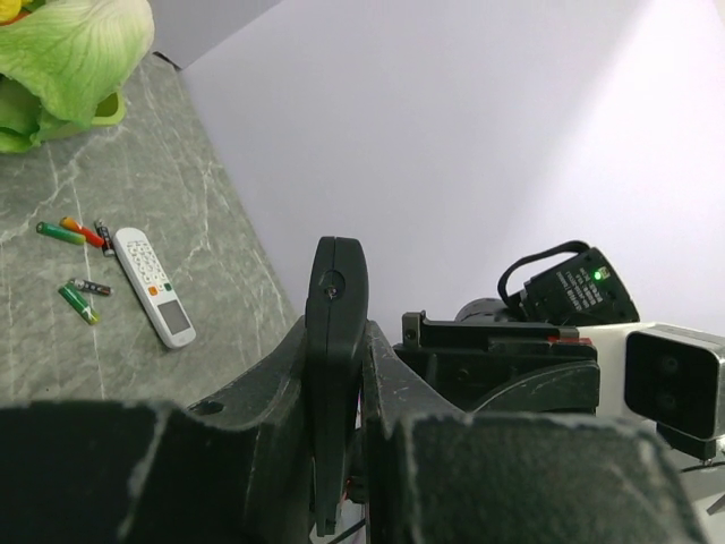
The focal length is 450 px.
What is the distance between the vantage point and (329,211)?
85.0 centimetres

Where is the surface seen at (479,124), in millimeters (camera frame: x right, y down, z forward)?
(209, -265, 777)

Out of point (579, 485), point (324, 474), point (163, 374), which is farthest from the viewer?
point (163, 374)

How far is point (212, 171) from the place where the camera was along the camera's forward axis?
79.6cm

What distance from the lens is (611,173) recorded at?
74.2 centimetres

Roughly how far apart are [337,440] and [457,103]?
77.8cm

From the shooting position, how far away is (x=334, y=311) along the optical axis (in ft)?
0.310

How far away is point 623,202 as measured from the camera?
74.2 centimetres

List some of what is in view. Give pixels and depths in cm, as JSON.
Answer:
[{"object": "remote control", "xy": [154, 286], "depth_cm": 48.7}]

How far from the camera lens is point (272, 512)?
66 millimetres

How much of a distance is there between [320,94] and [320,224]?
0.244 m

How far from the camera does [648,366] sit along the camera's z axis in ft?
0.696

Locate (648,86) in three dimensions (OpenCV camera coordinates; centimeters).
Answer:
(47.1, -30.8, 71.8)

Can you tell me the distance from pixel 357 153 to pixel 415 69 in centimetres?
17.9

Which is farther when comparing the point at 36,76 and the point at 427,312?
the point at 427,312

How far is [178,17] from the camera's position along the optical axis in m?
0.758

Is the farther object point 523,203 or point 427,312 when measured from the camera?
point 427,312

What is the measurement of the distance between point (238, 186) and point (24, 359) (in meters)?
0.581
